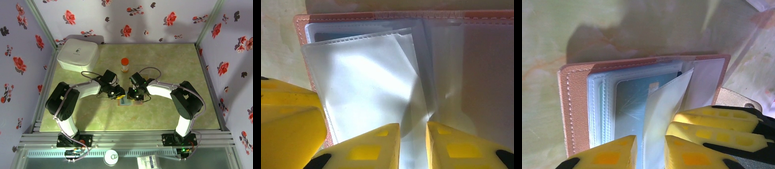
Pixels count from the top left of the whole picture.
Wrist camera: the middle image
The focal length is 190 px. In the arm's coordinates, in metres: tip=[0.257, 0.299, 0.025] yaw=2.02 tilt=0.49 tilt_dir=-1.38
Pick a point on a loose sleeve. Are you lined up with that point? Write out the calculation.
Loose sleeve: pixel (368, 86)
Going straight down, the gripper lands at: (420, 121)
Offset right in the picture ≈ -0.028 m
Offset up in the picture ≈ 0.017 m
Picture right, in the arm's axes = (cos(yaw), sin(yaw)) = (cos(2.02), sin(2.02)) = (-0.434, 0.901)
Picture up, in the arm's axes = (-sin(yaw), cos(yaw)) = (-0.901, -0.434)
Move = offset right * picture right + offset up * picture up = -0.028 * (-0.434, 0.901) + 0.017 * (-0.901, -0.434) = (-0.003, -0.033) m
Target = tip + move = (0.257, 0.299) + (-0.003, -0.033) = (0.254, 0.266) m
Distance to move = sqrt((-0.003)^2 + (-0.033)^2) = 0.033 m
Lined up (within 0.02 m)? 0.033 >= 0.02, so no
